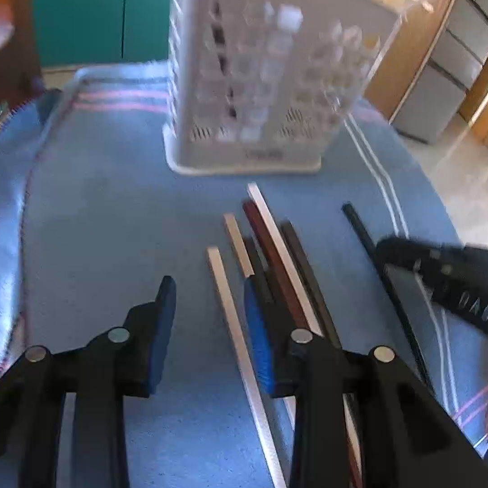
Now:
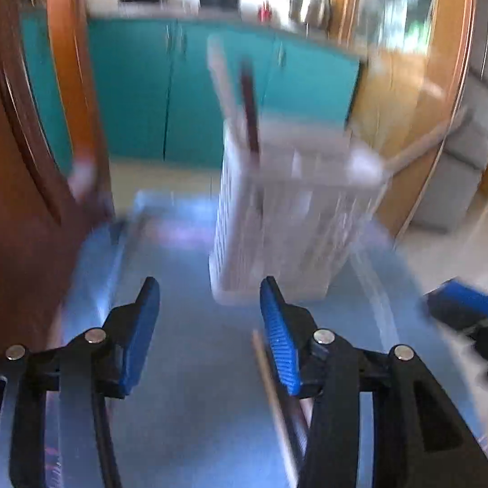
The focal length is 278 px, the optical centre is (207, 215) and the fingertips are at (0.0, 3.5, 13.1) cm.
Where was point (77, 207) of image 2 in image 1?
out of view
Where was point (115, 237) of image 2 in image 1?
[45, 117]
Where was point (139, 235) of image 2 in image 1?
[72, 106]
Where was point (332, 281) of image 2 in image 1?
[326, 154]
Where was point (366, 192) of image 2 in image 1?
[375, 23]
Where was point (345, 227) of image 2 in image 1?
[342, 76]
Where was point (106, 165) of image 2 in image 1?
[29, 27]
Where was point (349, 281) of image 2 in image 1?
[347, 154]
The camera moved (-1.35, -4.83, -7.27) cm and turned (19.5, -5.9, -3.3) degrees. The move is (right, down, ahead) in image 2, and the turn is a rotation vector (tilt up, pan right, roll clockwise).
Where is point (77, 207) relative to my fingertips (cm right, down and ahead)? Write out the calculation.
Match in image 1: out of view, so can't triangulate
Estimated depth ≈ 22.1 cm
Right of the camera ≈ -11.2 cm
Down from the camera ≈ -0.7 cm
From the fingertips = (right, down, depth) − fingertips = (-11.2, -0.7, 22.1) − (0.0, 3.5, 13.1) = (-11.2, -4.2, 9.0) cm
If I closed now, would that point be between the fingertips? no
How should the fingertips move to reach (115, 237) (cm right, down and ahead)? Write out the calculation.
Match in image 1: (45, 117)
Lens distortion: too large to triangulate
Estimated depth ≈ 31.8 cm
Right of the camera ≈ -11.0 cm
Down from the camera ≈ 2.6 cm
From the fingertips = (right, down, depth) − fingertips = (-11.0, 2.6, 31.8) − (0.0, 3.5, 13.1) = (-11.0, -0.9, 18.7) cm
If I closed now, would that point be between the fingertips? no
